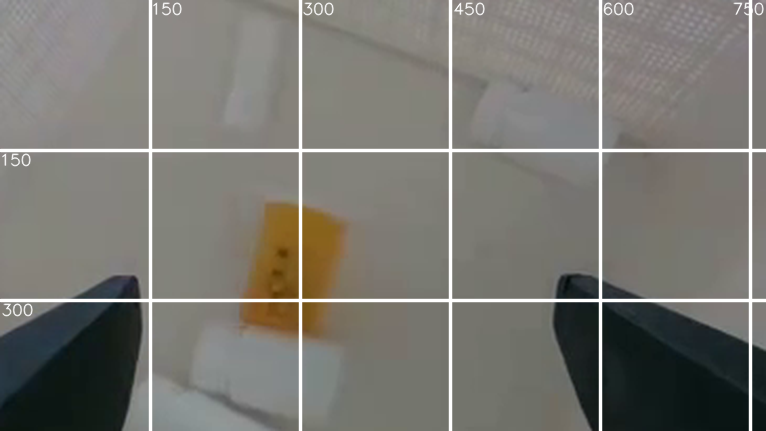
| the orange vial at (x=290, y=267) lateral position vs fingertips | left by 0.018 m |
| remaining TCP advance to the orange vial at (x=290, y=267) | 0.230 m |
